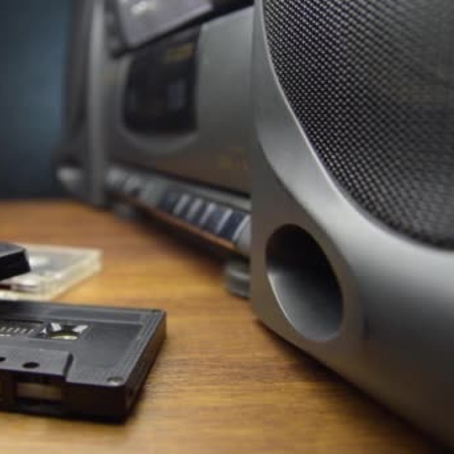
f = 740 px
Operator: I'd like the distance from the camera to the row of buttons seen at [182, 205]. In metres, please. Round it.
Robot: 0.36 m
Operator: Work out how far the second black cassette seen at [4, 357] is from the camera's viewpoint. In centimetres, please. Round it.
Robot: 21 cm
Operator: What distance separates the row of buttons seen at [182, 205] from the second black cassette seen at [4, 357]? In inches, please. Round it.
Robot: 7 in
